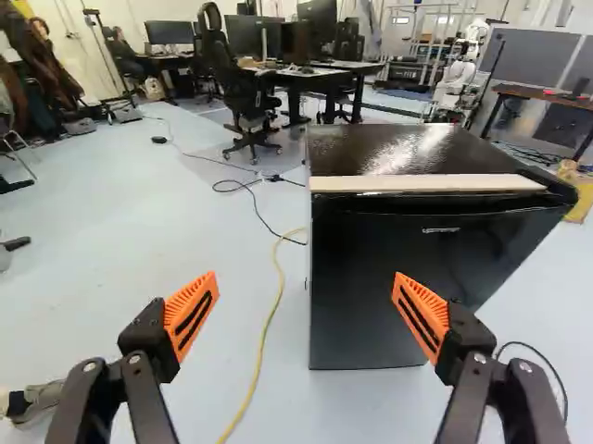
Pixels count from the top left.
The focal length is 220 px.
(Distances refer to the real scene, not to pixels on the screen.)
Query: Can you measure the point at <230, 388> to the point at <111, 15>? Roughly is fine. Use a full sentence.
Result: The distance separating the point at <230, 388> and the point at <111, 15> is roughly 22 feet.
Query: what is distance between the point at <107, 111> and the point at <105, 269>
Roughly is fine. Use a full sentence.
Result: Measured in 3D, the distance from the point at <107, 111> to the point at <105, 269> is 12 feet.
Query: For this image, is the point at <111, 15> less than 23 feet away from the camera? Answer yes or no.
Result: Yes
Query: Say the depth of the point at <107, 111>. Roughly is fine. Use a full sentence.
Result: In camera coordinates, the point at <107, 111> has a depth of 12 feet.
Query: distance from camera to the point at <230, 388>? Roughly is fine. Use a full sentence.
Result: The distance from the camera to the point at <230, 388> is 3 feet.
